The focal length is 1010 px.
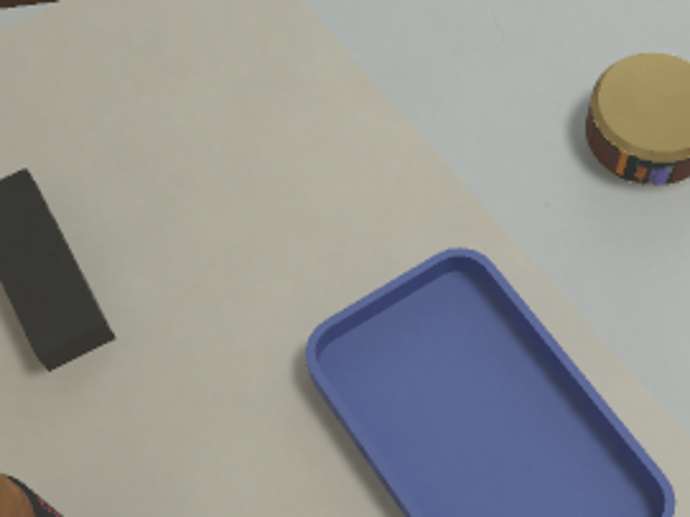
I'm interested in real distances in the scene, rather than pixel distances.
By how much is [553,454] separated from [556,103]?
252 millimetres

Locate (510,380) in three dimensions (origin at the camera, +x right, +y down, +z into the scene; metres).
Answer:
(0.097, 0.071, 0.584)

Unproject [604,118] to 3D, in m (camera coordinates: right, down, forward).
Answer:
(0.163, -0.087, 0.637)

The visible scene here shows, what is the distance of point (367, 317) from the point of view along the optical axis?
609mm

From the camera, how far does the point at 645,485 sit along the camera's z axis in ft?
1.790

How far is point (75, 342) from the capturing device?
0.604 meters

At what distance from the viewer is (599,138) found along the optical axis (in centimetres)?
64.3

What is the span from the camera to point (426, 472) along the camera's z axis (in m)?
0.560

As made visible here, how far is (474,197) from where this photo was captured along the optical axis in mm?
654

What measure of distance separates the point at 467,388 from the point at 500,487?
0.063m

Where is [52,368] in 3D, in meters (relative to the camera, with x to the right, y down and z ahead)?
(-0.172, 0.066, 0.613)

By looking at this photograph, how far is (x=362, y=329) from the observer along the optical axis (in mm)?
609

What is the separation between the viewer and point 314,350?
1.916 ft

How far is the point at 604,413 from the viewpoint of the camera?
550 millimetres
